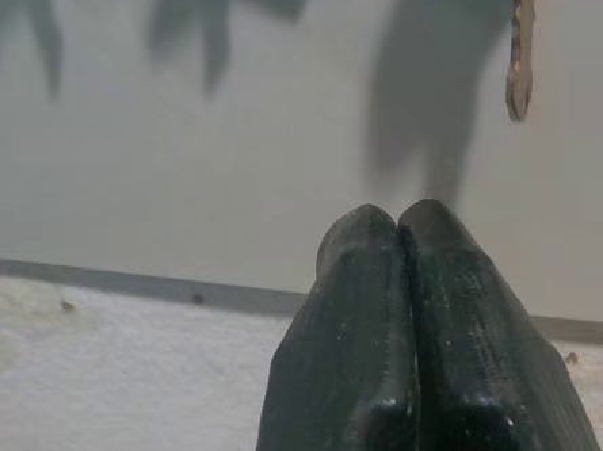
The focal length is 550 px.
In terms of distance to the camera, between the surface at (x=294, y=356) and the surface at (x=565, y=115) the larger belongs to the surface at (x=565, y=115).
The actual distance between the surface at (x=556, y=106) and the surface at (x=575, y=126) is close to 0.7 centimetres.
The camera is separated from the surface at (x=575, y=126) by 12.6 centimetres.
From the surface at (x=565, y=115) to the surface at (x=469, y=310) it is 8.3 centimetres.
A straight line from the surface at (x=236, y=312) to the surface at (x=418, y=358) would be 13.0 centimetres long.
